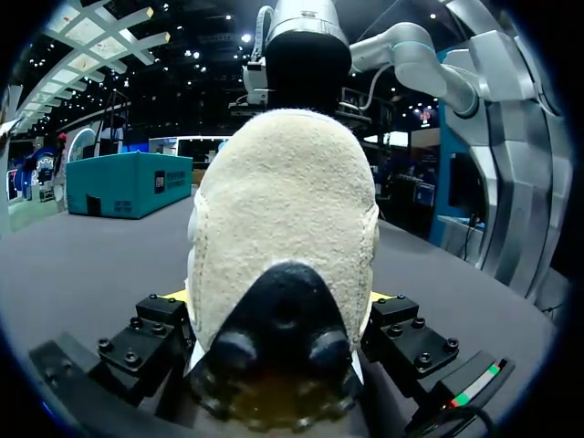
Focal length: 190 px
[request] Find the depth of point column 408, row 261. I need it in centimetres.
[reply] approximately 23.7cm
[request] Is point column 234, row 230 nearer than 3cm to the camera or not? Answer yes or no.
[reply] no
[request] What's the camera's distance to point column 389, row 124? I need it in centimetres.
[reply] approximately 241.7cm
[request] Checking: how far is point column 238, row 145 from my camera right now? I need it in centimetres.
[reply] approximately 6.3cm
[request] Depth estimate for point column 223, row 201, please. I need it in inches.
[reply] approximately 2.4in
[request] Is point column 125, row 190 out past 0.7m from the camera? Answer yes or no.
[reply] no
